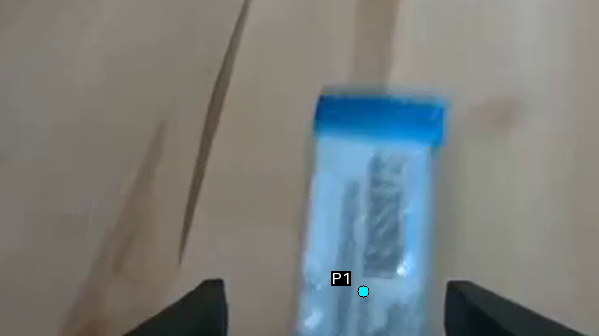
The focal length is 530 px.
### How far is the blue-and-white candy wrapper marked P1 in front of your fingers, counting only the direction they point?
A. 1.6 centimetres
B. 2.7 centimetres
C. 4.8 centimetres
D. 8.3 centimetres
A

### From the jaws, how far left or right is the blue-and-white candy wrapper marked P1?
Right: 0.7 centimetres.

